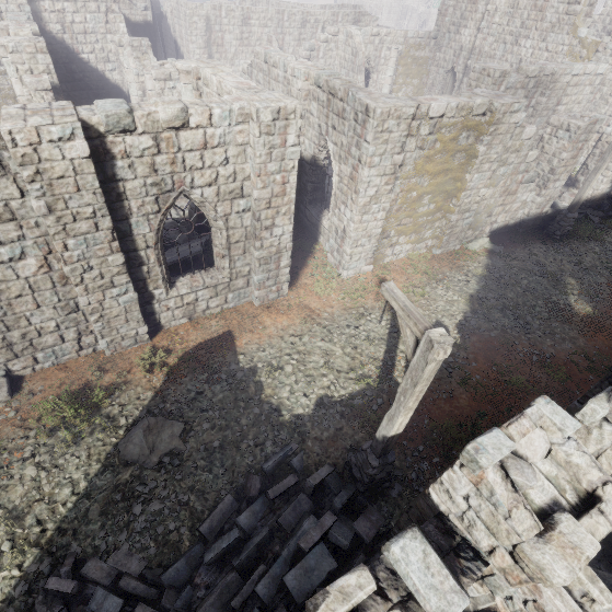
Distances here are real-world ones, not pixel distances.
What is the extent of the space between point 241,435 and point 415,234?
412 inches

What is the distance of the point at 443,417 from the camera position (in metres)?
9.57

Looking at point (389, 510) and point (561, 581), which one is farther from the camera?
point (389, 510)

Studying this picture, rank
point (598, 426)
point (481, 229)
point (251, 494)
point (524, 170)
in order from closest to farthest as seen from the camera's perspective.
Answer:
point (598, 426)
point (251, 494)
point (524, 170)
point (481, 229)

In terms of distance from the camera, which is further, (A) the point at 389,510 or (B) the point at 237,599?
(A) the point at 389,510

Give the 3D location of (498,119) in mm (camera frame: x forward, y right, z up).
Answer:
(12136, 6419, 6232)

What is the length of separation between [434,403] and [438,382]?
79 centimetres

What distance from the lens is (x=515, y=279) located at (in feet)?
47.9

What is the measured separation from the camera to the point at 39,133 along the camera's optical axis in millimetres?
6290

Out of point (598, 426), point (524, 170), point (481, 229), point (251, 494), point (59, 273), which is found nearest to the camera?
point (598, 426)

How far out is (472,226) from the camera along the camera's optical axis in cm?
1604

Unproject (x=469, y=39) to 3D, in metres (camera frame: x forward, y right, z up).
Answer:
(28.43, 12.75, 20.93)

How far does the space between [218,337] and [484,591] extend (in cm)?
871

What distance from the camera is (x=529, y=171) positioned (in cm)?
1542

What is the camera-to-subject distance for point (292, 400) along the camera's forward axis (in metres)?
9.64

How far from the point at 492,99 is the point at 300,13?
77.0 ft

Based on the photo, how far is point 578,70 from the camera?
65.4ft

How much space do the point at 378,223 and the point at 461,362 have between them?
18.1 ft

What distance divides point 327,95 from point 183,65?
492 centimetres

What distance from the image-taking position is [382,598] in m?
3.67

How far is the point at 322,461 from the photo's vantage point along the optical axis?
8.41 meters

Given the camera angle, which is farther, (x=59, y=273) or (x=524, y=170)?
(x=524, y=170)

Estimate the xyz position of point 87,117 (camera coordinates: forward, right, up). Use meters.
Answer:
(6.82, -4.39, 3.76)
